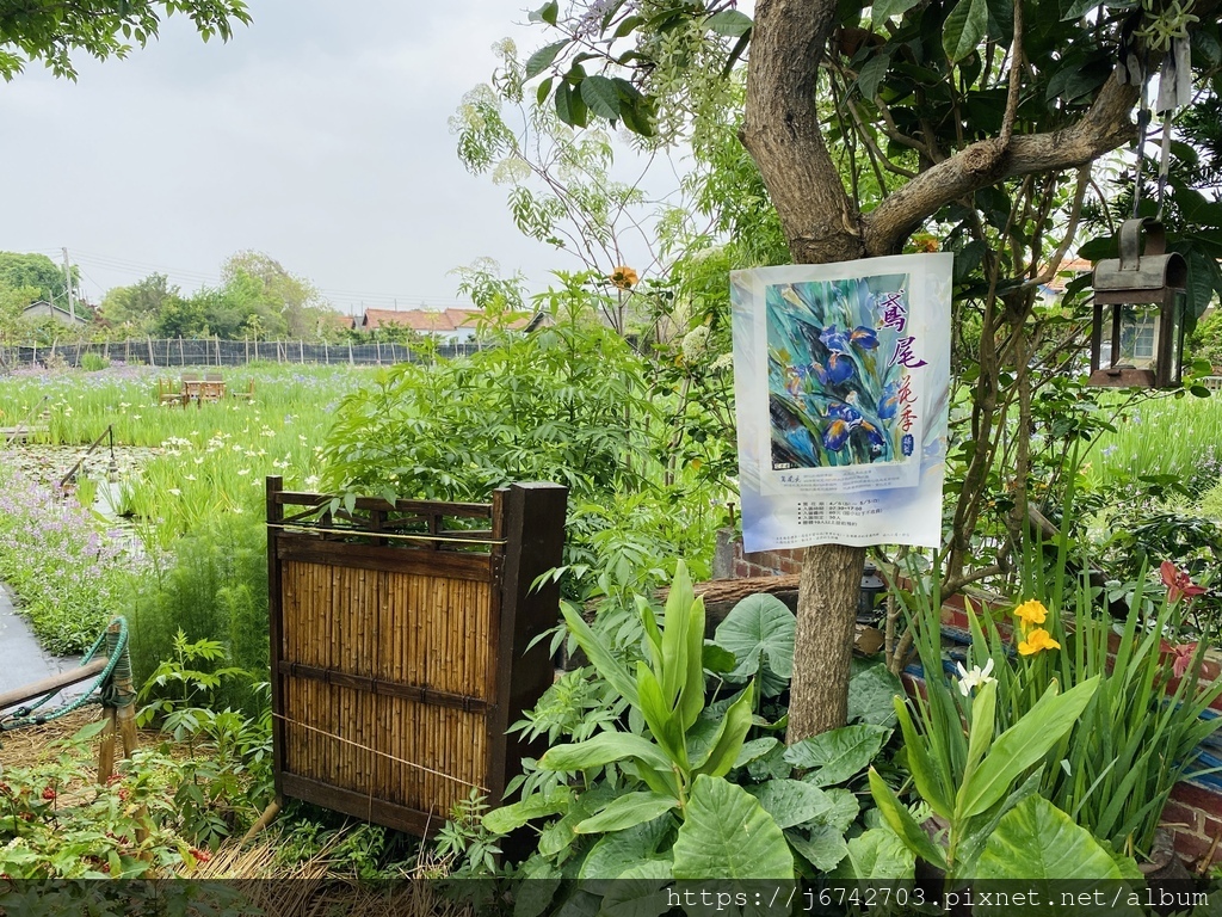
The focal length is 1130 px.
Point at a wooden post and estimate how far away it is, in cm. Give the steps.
Location: (524, 615)
Edge pixels: (495, 804), (537, 482)
Span in pixels = √((537 - 495)² + (804 - 482)²) = 325 px
Actual span ≈ 88.3 cm
Depth = focal length · actual span / span in pixels = 1130 · 88.3 / 325 = 307.0 cm
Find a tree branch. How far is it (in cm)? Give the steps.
Location: (1001, 165)
Edge pixels: (866, 226), (1135, 102)
Span in pixels = √((1135 - 866)² + (226 - 102)²) = 296 px
Actual span ≈ 64.7 cm
Depth = focal length · actual span / span in pixels = 1130 · 64.7 / 296 = 247.0 cm
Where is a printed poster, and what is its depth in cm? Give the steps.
Location: (844, 400)
Edge pixels: (833, 542), (851, 263)
Span in pixels = √((851 - 833)² + (542 - 263)²) = 280 px
Actual span ≈ 69.1 cm
Depth = focal length · actual span / span in pixels = 1130 · 69.1 / 280 = 278.9 cm
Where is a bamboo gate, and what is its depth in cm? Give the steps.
Location: (407, 646)
Edge pixels: (351, 814), (454, 504)
Span in pixels = √((454 - 351)² + (814 - 504)²) = 327 px
Actual span ≈ 95.6 cm
Depth = focal length · actual span / span in pixels = 1130 · 95.6 / 327 = 330.4 cm
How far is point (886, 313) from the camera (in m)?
2.720
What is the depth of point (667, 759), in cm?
264.4
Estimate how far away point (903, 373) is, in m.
2.755
